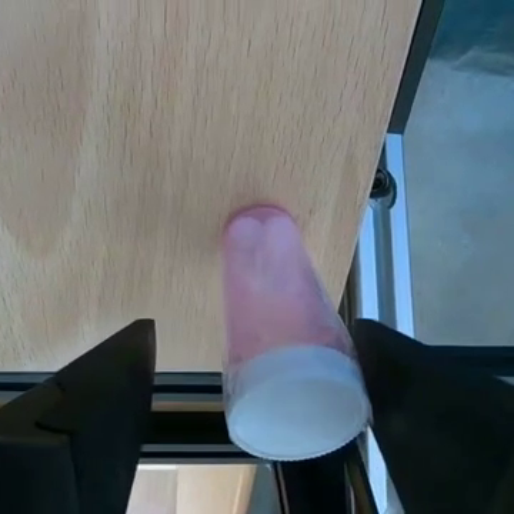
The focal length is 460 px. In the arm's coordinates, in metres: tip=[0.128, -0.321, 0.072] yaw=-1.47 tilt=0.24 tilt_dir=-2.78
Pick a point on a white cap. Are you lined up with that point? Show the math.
White cap: pixel (299, 404)
Spot straight below the gripper: (252, 342)
Offset right in the picture ≈ 0.004 m
Offset up in the picture ≈ 0.012 m, ignoring height (the point only appears below the landing spot because of the viewpoint)
Picture right, in the arm's axes = (cos(yaw), sin(yaw)) = (cos(-1.47), sin(-1.47)) = (0.101, -0.995)
Picture up, in the arm's axes = (-sin(yaw), cos(yaw)) = (0.995, 0.101)
Move = offset right × picture right + offset up × picture up = 0.004 × (0.101, -0.995) + 0.012 × (0.995, 0.101) = (0.012, -0.003) m
Target = tip + move = (0.128, -0.321) + (0.012, -0.003) = (0.140, -0.324) m
Length of the move = √(0.012² + (-0.003)²) = 0.012 m
Lined up (within 0.02 m)? 0.012 < 0.02, so yes
